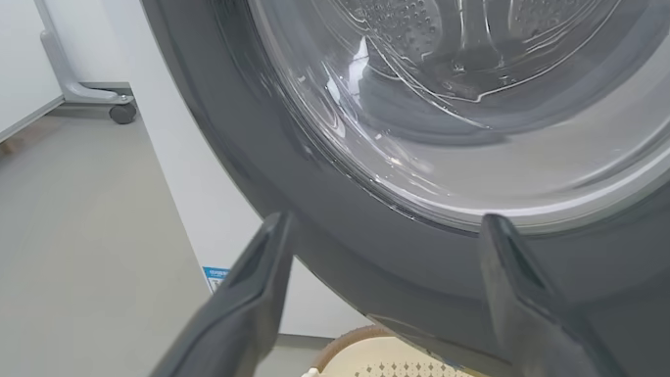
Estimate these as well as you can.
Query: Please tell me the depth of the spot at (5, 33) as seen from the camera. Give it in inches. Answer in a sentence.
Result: Measured from the camera, the spot at (5, 33) is 43.2 inches away.
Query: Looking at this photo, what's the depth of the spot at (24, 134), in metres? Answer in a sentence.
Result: The spot at (24, 134) is at a depth of 1.266 metres.
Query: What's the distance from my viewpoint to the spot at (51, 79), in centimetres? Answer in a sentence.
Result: The camera is separated from the spot at (51, 79) by 122.5 centimetres.
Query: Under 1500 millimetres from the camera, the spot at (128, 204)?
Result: Yes.
